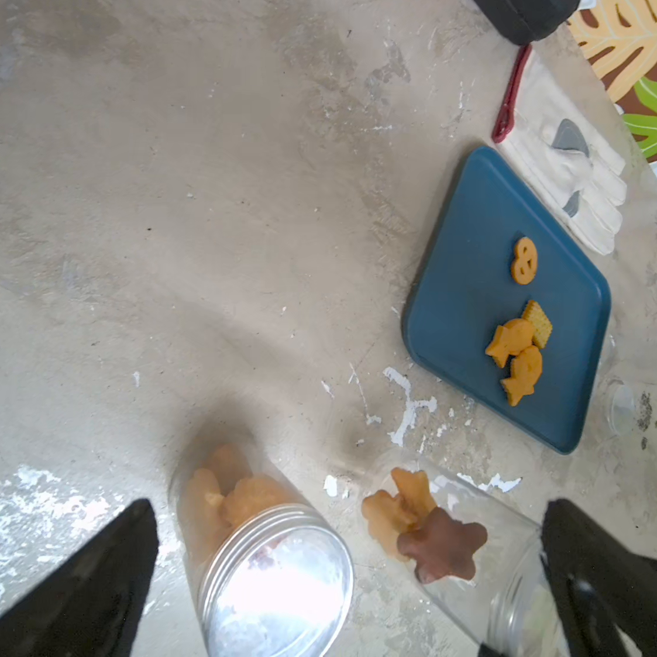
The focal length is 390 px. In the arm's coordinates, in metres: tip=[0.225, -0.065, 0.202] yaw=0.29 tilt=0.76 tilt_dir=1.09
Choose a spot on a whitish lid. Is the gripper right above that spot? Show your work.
Whitish lid: at (278, 585)
Spot straight below the gripper: (188, 398)
Gap right in the image ~ 0.011 m
Gap up in the image ~ -0.053 m
Image right, in the arm's axes = (cos(yaw), sin(yaw)) = (cos(0.29), sin(0.29)) = (0.958, 0.286)
Image up, in the arm's axes = (-sin(yaw), cos(yaw)) = (-0.286, 0.958)
Move = gap right * image right + gap up * image up = 0.011 * (0.958, 0.286) + (-0.053) * (-0.286, 0.958) = (0.026, -0.048) m
New position = tip + move = (0.225, -0.065) + (0.026, -0.048) = (0.251, -0.113) m
Length of the move = sqrt(0.026**2 + (-0.048)**2) = 0.055 m
Lined up (within 0.02 m)? 0.055 >= 0.02, so no
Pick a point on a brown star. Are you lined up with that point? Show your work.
Brown star: at (445, 541)
Spot straight below the gripper: (188, 398)
Gap right in the image ~ 0.122 m
Gap up in the image ~ -0.074 m
Image right, in the arm's axes = (cos(yaw), sin(yaw)) = (cos(0.29), sin(0.29)) = (0.958, 0.286)
Image up, in the arm's axes = (-sin(yaw), cos(yaw)) = (-0.286, 0.958)
Move = gap right * image right + gap up * image up = 0.122 * (0.958, 0.286) + (-0.074) * (-0.286, 0.958) = (0.138, -0.036) m
New position = tip + move = (0.225, -0.065) + (0.138, -0.036) = (0.363, -0.101) m
Length of the move = sqrt(0.138**2 + (-0.036)**2) = 0.143 m
Lined up (within 0.02 m)? 0.143 >= 0.02, so no
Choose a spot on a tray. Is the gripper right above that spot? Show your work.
Tray: at (465, 297)
Spot straight below the gripper: (188, 398)
Gap right in the image ~ 0.254 m
Gap up in the image ~ 0.068 m
Image right, in the arm's axes = (cos(yaw), sin(yaw)) = (cos(0.29), sin(0.29)) = (0.958, 0.286)
Image up, in the arm's axes = (-sin(yaw), cos(yaw)) = (-0.286, 0.958)
Move = gap right * image right + gap up * image up = 0.254 * (0.958, 0.286) + 0.068 * (-0.286, 0.958) = (0.224, 0.138) m
New position = tip + move = (0.225, -0.065) + (0.224, 0.138) = (0.449, 0.073) m
Length of the move = sqrt(0.224**2 + 0.138**2) = 0.263 m
Lined up (within 0.02 m)? 0.263 >= 0.02, so no
